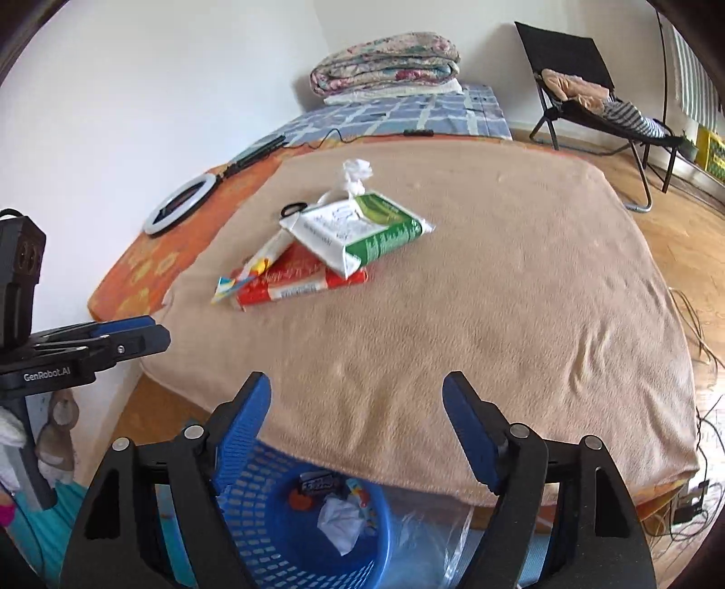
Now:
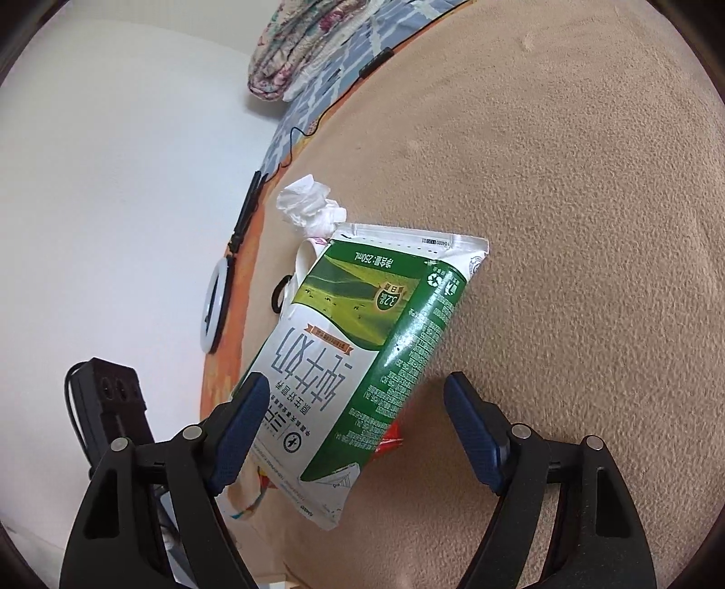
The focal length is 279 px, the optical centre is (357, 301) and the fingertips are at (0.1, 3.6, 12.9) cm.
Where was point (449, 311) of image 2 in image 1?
[412, 237]
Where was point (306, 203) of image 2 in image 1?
[358, 172]
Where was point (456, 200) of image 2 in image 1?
[426, 211]
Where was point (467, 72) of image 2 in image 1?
[464, 173]
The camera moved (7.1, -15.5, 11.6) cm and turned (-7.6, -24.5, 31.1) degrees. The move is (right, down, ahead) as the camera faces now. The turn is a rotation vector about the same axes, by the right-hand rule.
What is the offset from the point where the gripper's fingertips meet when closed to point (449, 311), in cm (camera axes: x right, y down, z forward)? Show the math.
Match in image 1: (412, 237)
Lens distortion: small
Corrected for the turn = (412, 237) rotated by (7.6, 24.5, -31.1) degrees = (490, 123)
Shift in y = 123 - 311 = -188 px
Pixels from centre = 123 - 301 = -178 px
Depth = (focal length * move down - pixels from centre * move ahead) / shift = (279 * (-15.5) - (-178) * 11.6) / (-188) = (-4324.5 - (-2064.8)) / (-188) = -2259.7 / (-188) = 12.0 cm
Right of the camera: about 4.1 cm
Down from the camera: about 0.5 cm
Offset = (right, down, depth) - fingertips = (4.1, 0.5, 12.0) - (0.1, 3.6, 12.9) = (4.0, -3.1, -0.9) cm
Between the fingers? no
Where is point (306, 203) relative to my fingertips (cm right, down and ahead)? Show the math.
Match in image 1: (358, 172)
Lens distortion: too large to triangulate
Estimated depth: about 19.2 cm
Right of the camera: about -3.7 cm
Down from the camera: about -7.1 cm
Offset = (right, down, depth) - fingertips = (-3.7, -7.1, 19.2) - (0.1, 3.6, 12.9) = (-3.8, -10.7, 6.3) cm
Between the fingers? no
